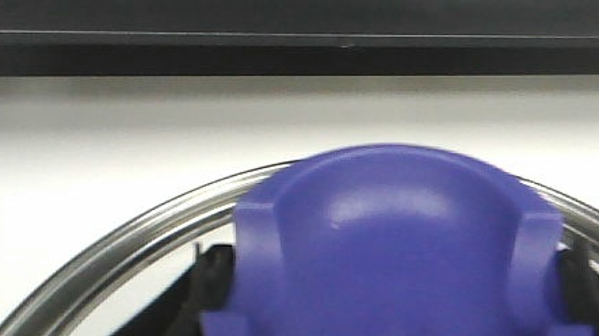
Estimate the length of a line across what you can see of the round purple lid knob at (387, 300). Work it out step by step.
Actual size ≈ 5.3 cm
Opposite edges: (228, 300), (561, 300)
Apparent size = 561 - 228 = 333 px
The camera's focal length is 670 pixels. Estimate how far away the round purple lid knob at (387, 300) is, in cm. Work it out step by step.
Distance from the camera = focal length * actual size / apparent size = 670 * 5.3 / 333 = 10.7 cm
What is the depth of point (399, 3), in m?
0.361
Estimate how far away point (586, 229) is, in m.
0.222
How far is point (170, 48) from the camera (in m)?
0.321
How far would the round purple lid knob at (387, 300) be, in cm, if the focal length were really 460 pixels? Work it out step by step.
Distance from the camera = focal length * actual size / apparent size = 460 * 5.3 / 333 = 7.3 cm
